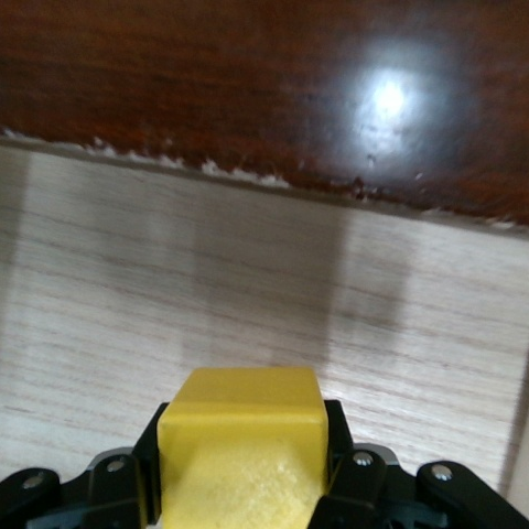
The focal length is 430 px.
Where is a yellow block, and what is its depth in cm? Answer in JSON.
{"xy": [243, 432], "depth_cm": 12.6}
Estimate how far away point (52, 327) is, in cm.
19.2
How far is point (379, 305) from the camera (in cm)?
18.3
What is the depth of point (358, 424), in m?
0.185
